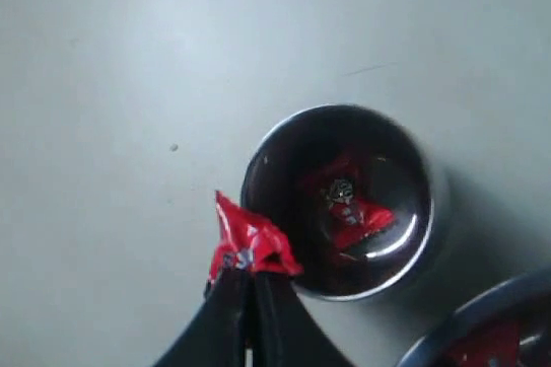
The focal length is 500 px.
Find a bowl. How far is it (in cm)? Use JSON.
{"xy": [338, 162], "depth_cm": 21.3}
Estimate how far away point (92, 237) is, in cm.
29.9
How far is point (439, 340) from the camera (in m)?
0.185
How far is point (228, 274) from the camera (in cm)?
11.0
